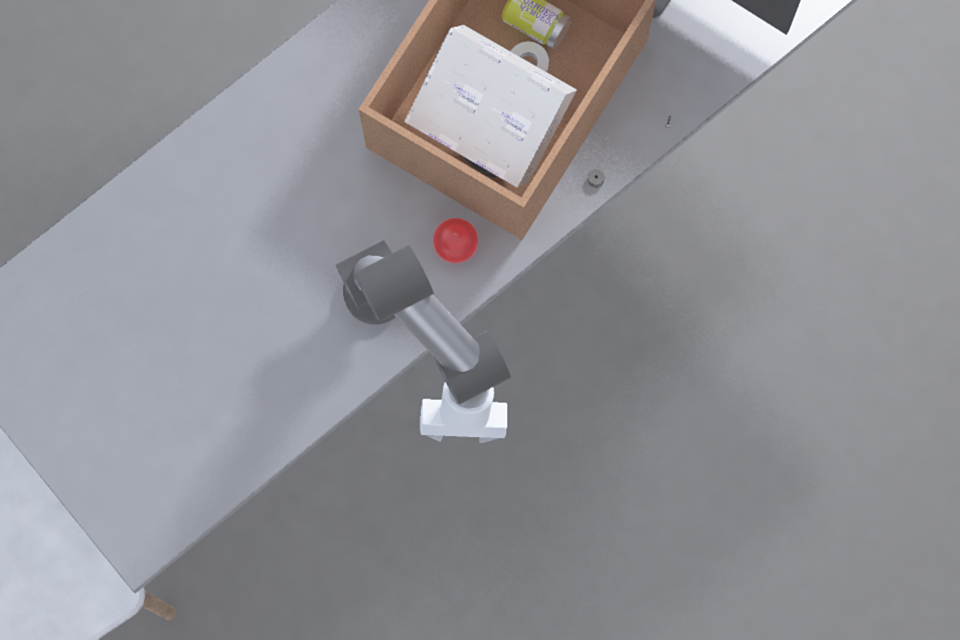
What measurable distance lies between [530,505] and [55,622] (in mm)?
994

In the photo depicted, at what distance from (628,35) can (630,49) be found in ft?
0.274

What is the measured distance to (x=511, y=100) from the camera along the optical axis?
3611mm

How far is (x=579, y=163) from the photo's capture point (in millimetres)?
3814

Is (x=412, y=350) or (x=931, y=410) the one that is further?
(x=931, y=410)

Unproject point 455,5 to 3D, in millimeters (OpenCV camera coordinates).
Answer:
(-40, -512, 3791)

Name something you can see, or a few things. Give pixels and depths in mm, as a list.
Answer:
- jar (537,20): 3796 mm

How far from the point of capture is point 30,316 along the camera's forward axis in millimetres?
3769

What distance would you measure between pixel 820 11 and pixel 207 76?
4.715 ft

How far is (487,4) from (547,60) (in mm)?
144

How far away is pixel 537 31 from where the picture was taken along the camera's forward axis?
3802mm

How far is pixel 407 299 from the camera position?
3.190 meters

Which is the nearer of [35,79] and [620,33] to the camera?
[620,33]

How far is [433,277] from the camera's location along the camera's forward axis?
3.778 m

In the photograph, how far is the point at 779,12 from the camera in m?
3.709

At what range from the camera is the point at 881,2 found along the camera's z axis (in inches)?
188.31

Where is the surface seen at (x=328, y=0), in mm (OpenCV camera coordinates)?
(-312, -658, 4791)

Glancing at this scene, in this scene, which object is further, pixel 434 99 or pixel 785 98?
pixel 785 98
